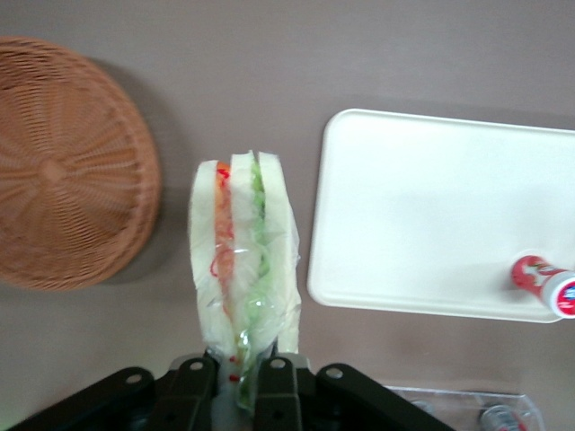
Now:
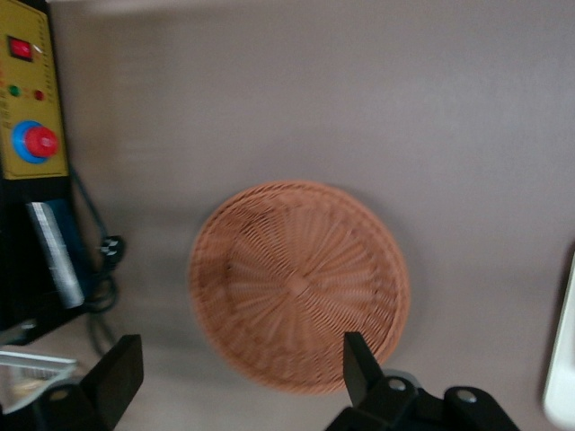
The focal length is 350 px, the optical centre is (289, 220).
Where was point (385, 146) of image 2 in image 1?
[141, 16]
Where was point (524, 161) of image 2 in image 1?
[278, 39]
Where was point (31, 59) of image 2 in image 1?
out of view
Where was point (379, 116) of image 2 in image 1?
out of view
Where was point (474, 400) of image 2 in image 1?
on the gripper
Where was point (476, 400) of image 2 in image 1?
on the gripper
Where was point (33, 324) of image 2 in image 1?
out of view
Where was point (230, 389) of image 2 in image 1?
out of view
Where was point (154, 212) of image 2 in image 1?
out of view
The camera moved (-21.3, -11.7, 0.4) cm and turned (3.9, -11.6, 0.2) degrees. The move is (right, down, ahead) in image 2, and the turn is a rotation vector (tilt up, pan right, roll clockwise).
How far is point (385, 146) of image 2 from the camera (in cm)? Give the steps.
Match in image 1: (141, 16)
Lens distortion: small
Without the rotation = (141, 16) rotated by (-3.9, 11.6, -0.2) degrees = (222, 58)
Shift in x = 222 - 385 = -163 px
Pixels from centre = 222 - 289 = -67 px
Depth = (focal length * move right - pixels from centre * move ahead) / shift = (350 * (-21.3) - (-67) * 0.4) / (-163) = (-7455 - (-26.8)) / (-163) = -7428.2 / (-163) = 45.6 cm
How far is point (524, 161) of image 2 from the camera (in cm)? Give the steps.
Match in image 1: (278, 39)
Lens distortion: small
Without the rotation = (278, 39) rotated by (-3.9, 11.6, -0.2) degrees = (348, 66)
Shift in x = 348 - 524 = -176 px
Pixels from centre = 348 - 289 = 59 px
Depth = (focal length * move right - pixels from centre * move ahead) / shift = (350 * (-21.3) - 59 * 0.4) / (-176) = (-7455 - 23.6) / (-176) = -7478.6 / (-176) = 42.5 cm
